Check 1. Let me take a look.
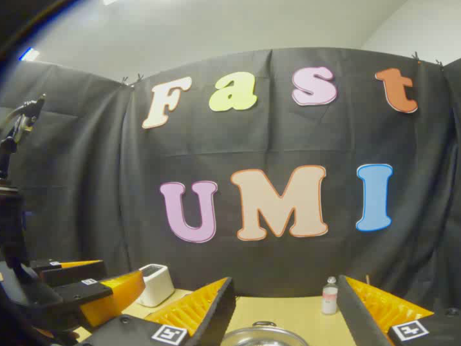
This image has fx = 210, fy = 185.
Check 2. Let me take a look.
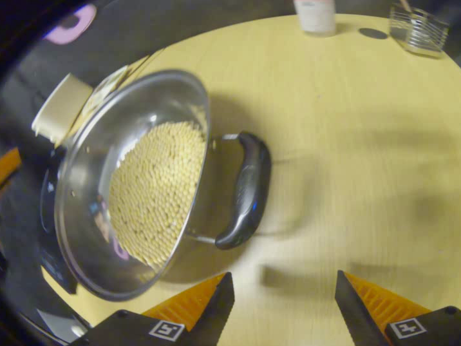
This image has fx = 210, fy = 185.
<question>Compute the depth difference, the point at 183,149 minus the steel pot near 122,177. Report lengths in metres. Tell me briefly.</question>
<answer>Around -0.04 metres, I think.</answer>
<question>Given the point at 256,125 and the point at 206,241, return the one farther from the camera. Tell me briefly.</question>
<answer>That's the point at 256,125.</answer>
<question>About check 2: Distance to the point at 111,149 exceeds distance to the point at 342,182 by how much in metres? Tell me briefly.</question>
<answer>Looks like 0.14 metres.</answer>
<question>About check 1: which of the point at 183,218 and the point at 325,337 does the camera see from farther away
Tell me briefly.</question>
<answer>The point at 183,218 is the more distant one.</answer>
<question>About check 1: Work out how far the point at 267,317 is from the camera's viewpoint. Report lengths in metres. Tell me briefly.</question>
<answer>Around 0.59 metres.</answer>
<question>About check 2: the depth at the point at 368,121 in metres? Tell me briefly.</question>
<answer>The camera is 0.17 metres from the point at 368,121.</answer>
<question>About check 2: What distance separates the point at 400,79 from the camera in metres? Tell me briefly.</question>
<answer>Looks like 0.17 metres.</answer>
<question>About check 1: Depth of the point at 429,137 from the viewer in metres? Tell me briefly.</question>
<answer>Close to 0.57 metres.</answer>
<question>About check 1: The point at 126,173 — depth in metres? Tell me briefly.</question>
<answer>Maybe 1.02 metres.</answer>
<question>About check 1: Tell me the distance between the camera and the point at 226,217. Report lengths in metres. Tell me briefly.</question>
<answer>Around 0.82 metres.</answer>
